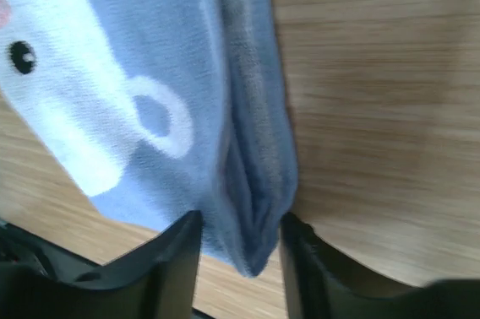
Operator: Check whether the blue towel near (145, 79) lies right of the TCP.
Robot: No.
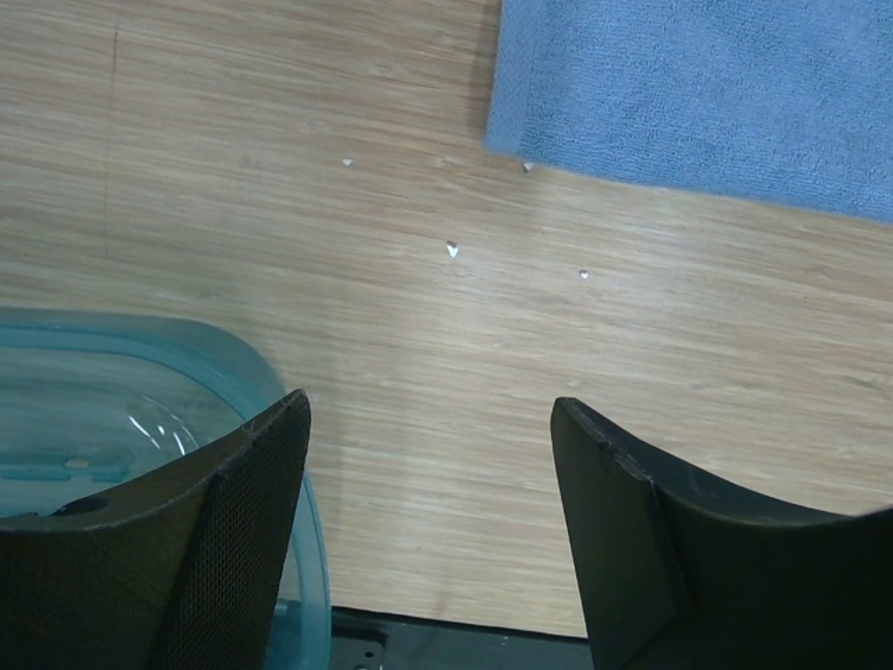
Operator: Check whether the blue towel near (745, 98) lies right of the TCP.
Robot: Yes.
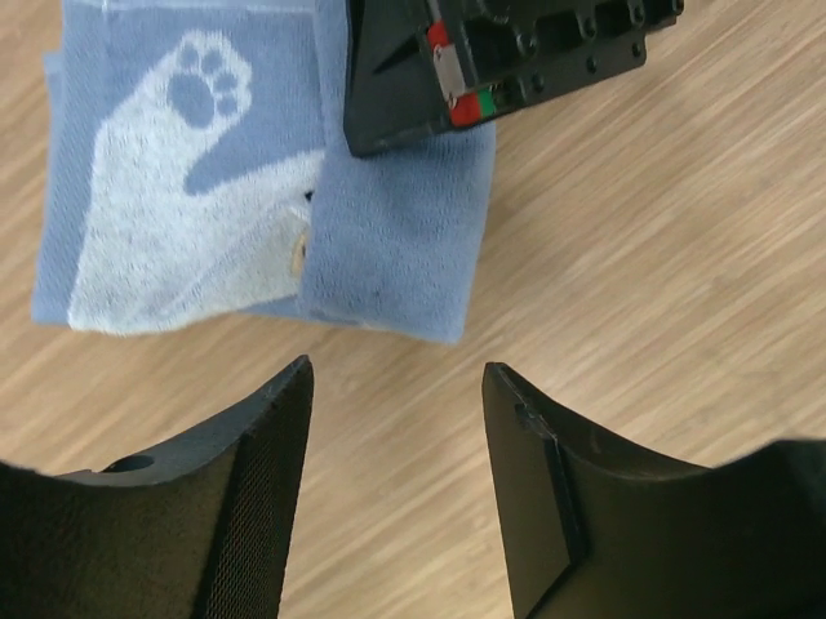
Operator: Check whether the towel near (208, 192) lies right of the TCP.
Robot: No.
